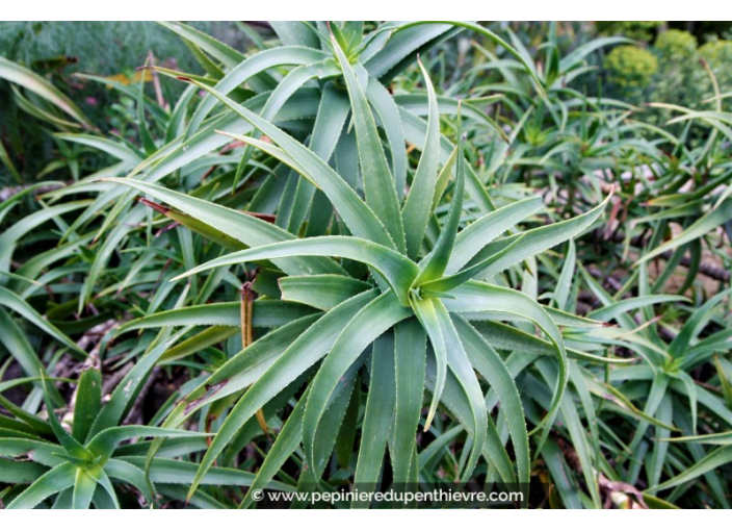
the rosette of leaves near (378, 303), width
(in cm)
58.0cm.

